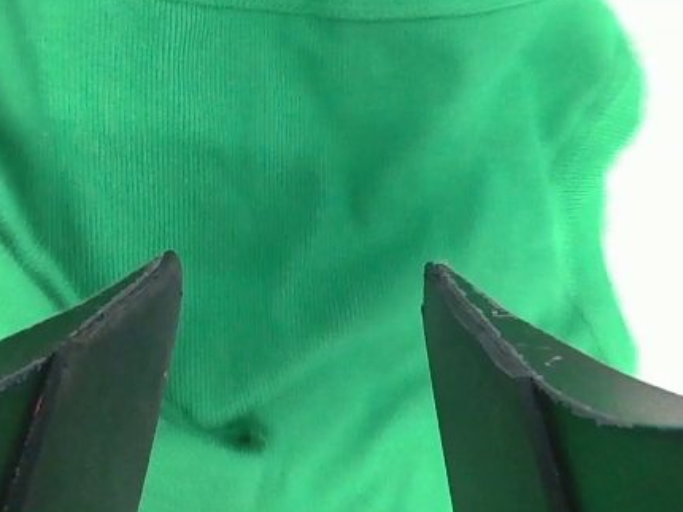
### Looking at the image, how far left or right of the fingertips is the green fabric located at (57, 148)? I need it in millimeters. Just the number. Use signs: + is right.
-62

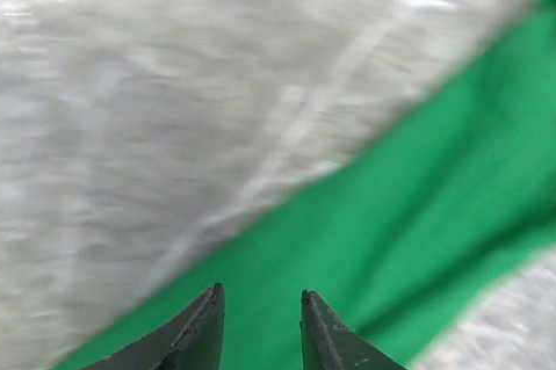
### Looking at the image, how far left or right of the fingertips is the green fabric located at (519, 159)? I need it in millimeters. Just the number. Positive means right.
+152

